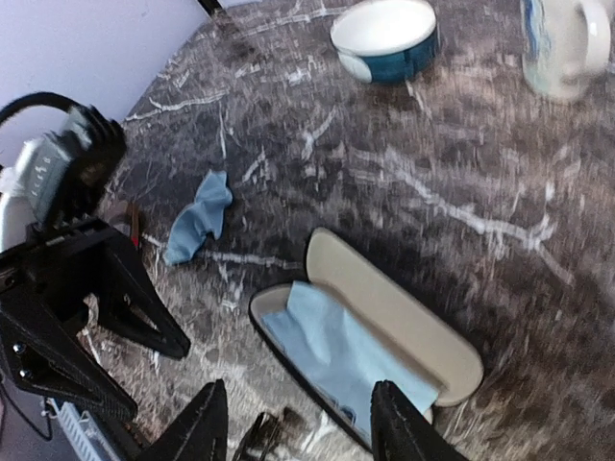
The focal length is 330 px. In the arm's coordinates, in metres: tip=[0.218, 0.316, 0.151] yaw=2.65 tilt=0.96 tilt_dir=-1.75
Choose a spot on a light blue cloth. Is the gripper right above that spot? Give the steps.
Light blue cloth: pixel (328, 345)
Going straight down, the gripper lands at: (384, 384)
Error right in the image ≈ -0.032 m
Error up in the image ≈ 0.030 m
Image right, in the arm's axes = (cos(yaw), sin(yaw)) = (cos(2.65), sin(2.65)) = (-0.882, 0.472)
Image up, in the arm's axes = (-sin(yaw), cos(yaw)) = (-0.472, -0.882)
Move = error right * image right + error up * image up = -0.032 * (-0.882, 0.472) + 0.030 * (-0.472, -0.882) = (0.014, -0.042) m
Goal = tip + move = (0.218, 0.316) + (0.014, -0.042) = (0.232, 0.274) m
Distance to move = sqrt(0.014^2 + (-0.042)^2) = 0.044 m
Lined up (within 0.02 m)? 0.044 >= 0.02, so no
